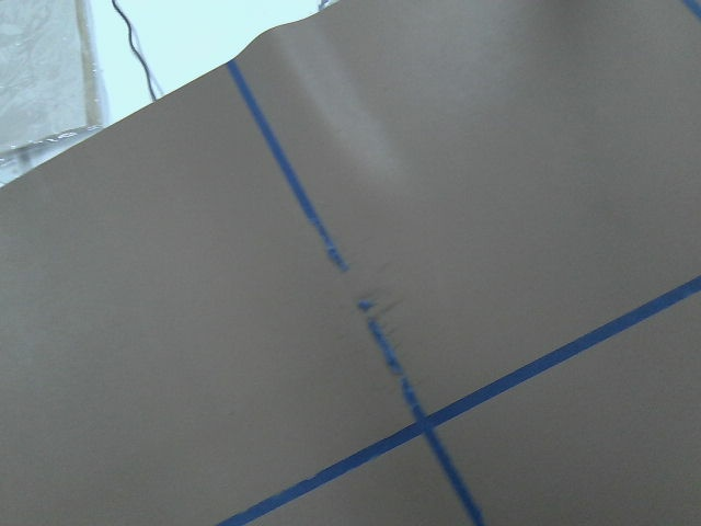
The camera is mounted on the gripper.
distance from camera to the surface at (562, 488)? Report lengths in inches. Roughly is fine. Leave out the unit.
15
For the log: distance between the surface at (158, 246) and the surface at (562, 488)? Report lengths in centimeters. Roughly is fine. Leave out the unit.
40
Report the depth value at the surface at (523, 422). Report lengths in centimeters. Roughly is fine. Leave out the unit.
40
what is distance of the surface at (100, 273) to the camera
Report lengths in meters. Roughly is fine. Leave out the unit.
0.49
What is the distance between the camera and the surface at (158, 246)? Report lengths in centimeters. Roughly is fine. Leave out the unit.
49
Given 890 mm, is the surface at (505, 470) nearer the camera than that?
yes
